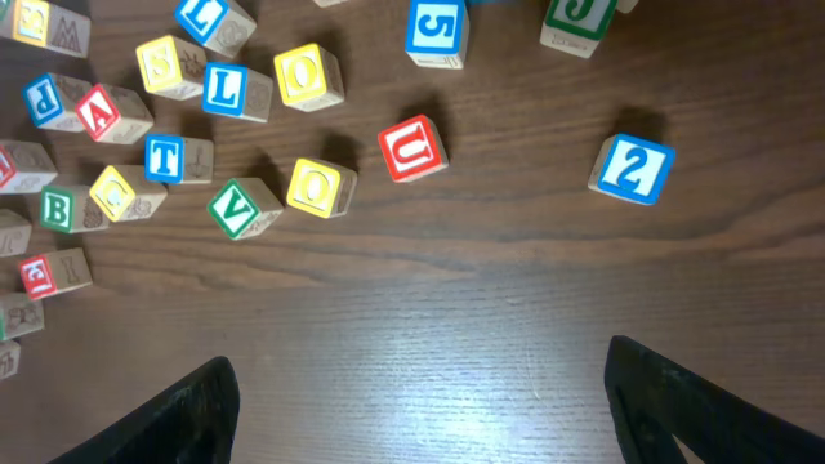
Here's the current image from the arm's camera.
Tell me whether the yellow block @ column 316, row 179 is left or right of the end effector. left
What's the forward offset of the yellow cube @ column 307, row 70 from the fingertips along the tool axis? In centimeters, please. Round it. 19 cm
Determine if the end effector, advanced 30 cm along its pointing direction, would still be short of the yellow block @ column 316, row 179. no
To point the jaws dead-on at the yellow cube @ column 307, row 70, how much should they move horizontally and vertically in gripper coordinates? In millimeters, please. left by 60 mm, up by 55 mm
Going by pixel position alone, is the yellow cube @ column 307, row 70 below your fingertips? no
